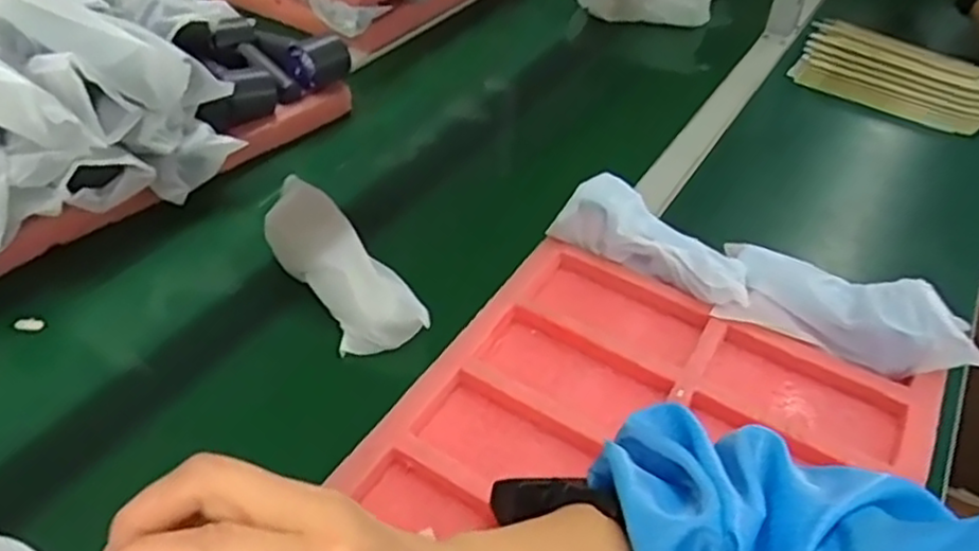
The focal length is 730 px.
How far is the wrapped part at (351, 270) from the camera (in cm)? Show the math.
Endpoints: (284, 179), (413, 337)
Physical size ≈ 17.3 cm
Apparent size = sqrt((413 - 284)^2 + (337 - 179)^2) = 204 px
Distance from the camera = focal length * physical size / apparent size = 730 * 17.3 / 204 = 61.9 cm
